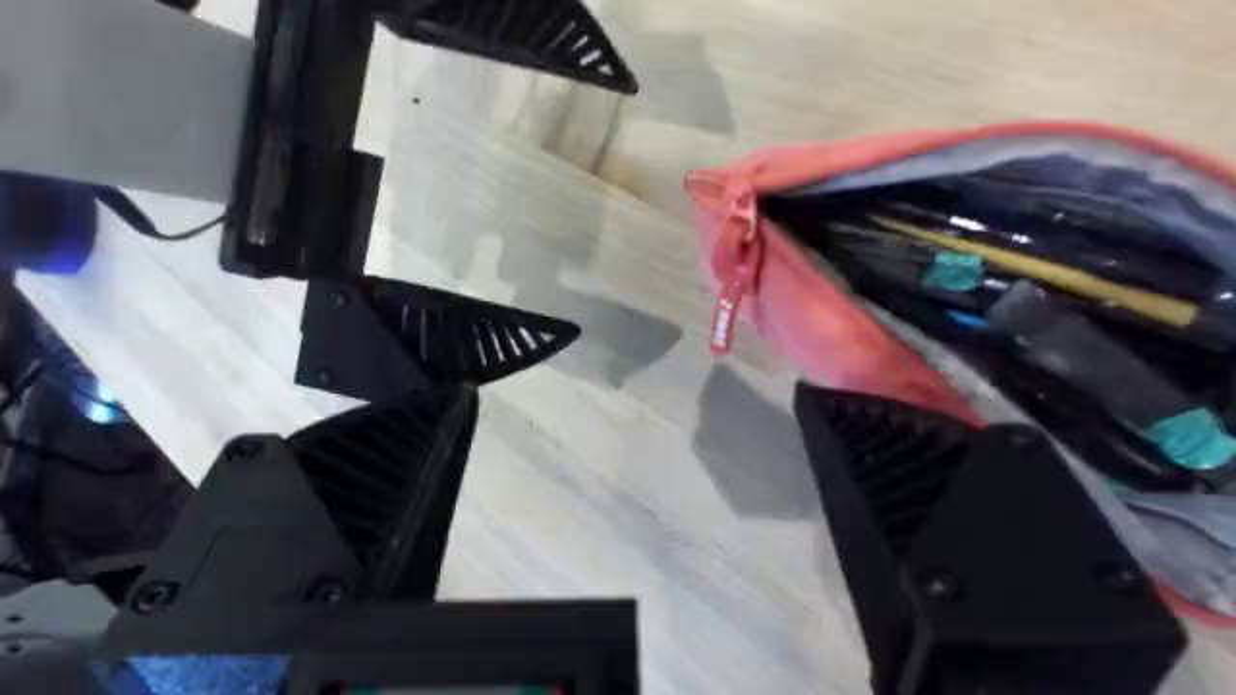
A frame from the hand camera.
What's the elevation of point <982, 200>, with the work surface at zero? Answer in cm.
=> 3.6cm
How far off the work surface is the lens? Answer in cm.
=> 32.1cm
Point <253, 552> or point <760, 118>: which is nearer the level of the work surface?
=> Point <760, 118>
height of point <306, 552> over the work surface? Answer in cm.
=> 25.9cm
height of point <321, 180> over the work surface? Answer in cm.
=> 15.4cm
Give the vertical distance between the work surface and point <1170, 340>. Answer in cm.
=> 2.9cm
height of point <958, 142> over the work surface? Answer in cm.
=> 9.7cm
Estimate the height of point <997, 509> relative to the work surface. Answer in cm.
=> 20.9cm
